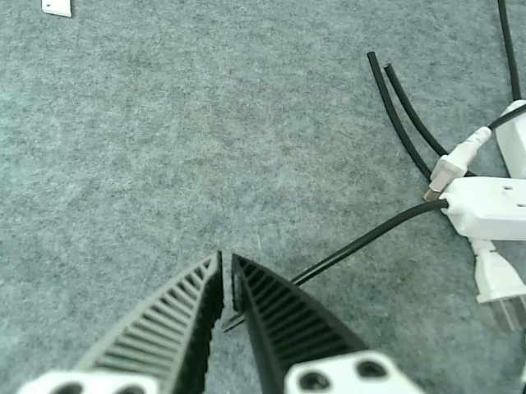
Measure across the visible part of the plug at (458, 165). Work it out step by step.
Physical span ≈ 1.3 cm
Endpoints: (449, 154), (465, 173)
Apparent span = sqrt((465 - 449)^2 + (173 - 154)^2) = 25 px
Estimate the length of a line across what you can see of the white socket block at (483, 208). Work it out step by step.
Physical span ≈ 3.2 cm
Endpoints: (483, 177), (483, 239)
Apparent span = 239 - 177 = 62 px
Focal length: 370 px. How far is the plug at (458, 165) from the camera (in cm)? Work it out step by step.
Depth = focal length * physical span / apparent span = 370 * 1.3 / 25 = 19.2 cm
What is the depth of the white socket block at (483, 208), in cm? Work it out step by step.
Depth = focal length * physical span / apparent span = 370 * 3.2 / 62 = 19.1 cm
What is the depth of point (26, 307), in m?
0.18
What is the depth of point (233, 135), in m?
0.23
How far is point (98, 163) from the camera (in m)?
0.21
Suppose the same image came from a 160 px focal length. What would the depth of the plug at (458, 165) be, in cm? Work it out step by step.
Depth = focal length * physical span / apparent span = 160 * 1.3 / 25 = 8.3 cm
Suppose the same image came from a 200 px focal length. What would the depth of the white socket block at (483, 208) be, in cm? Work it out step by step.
Depth = focal length * physical span / apparent span = 200 * 3.2 / 62 = 10.3 cm
